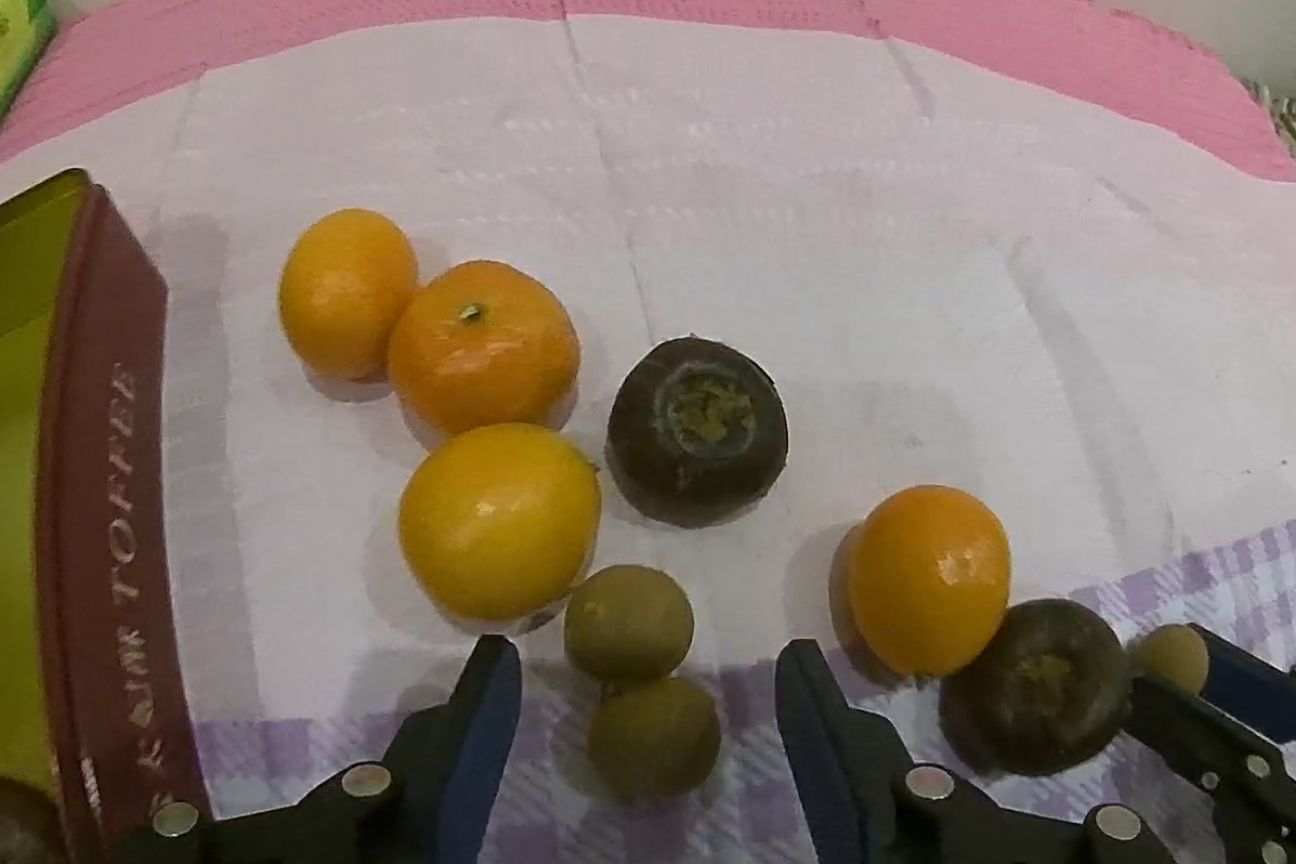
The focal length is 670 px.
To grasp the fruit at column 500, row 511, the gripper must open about 0.035 m.
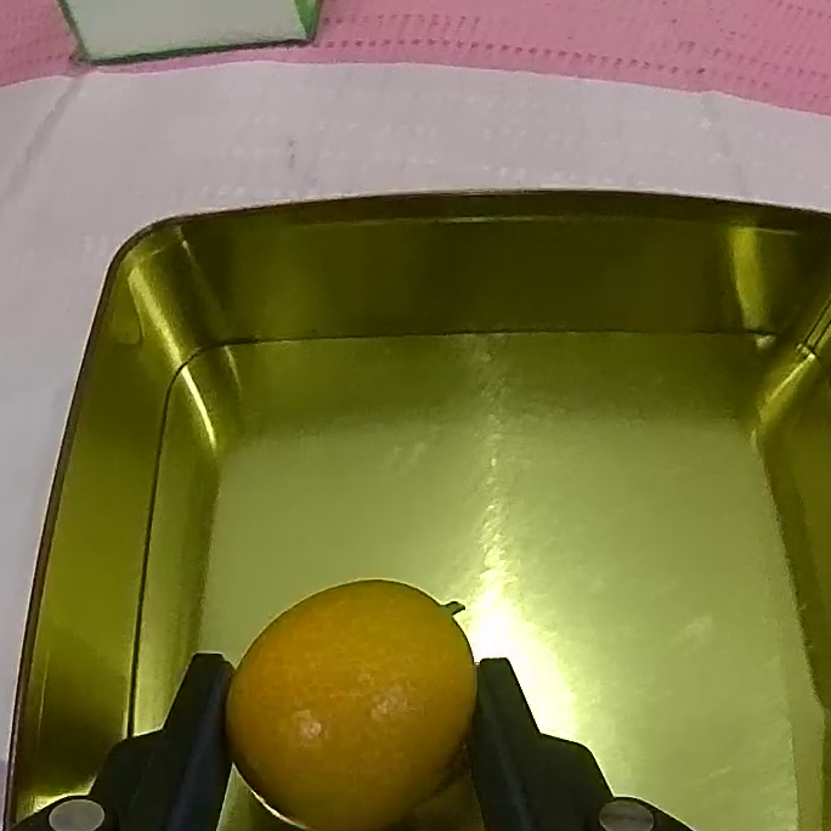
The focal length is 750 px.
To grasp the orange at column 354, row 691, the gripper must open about 0.038 m.
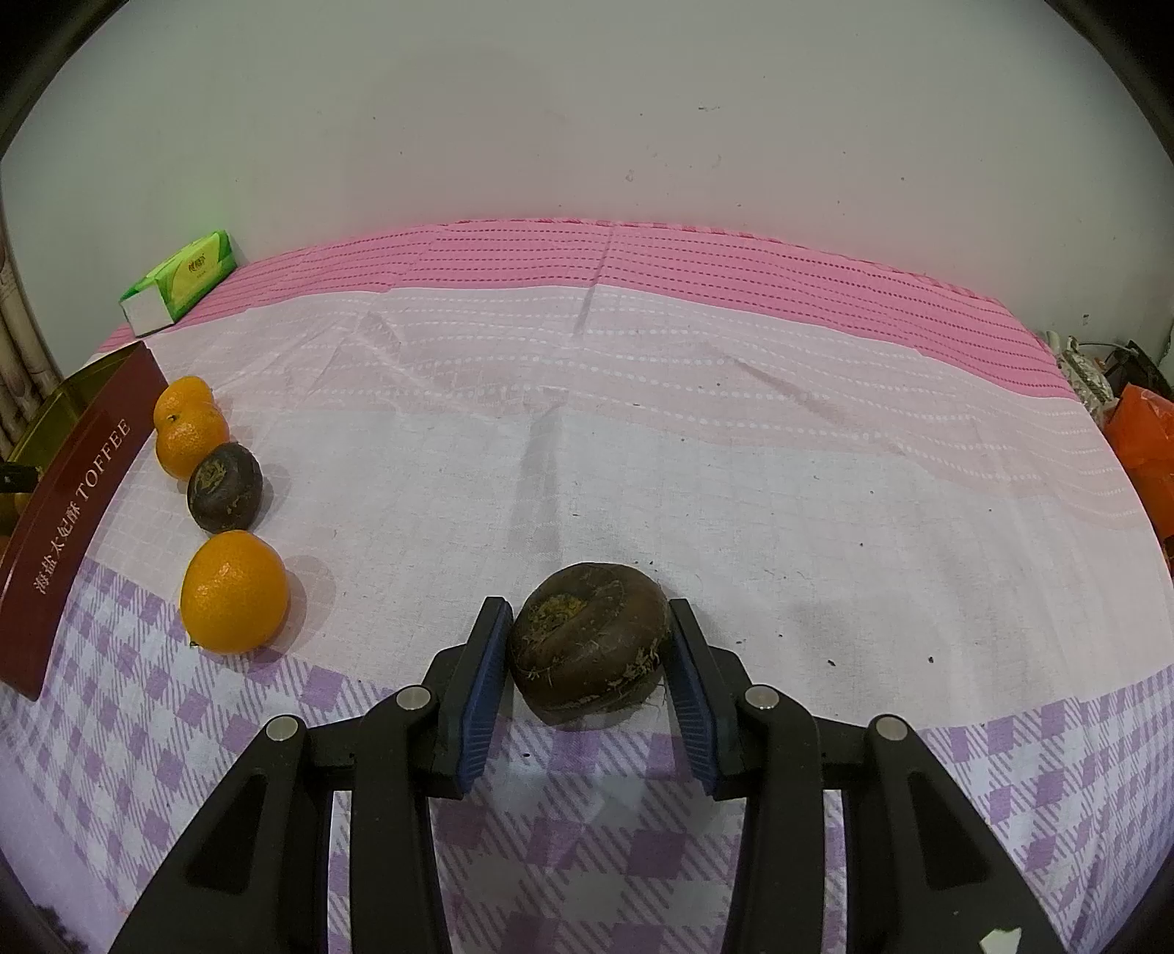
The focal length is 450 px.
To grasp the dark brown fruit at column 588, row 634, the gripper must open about 0.037 m.
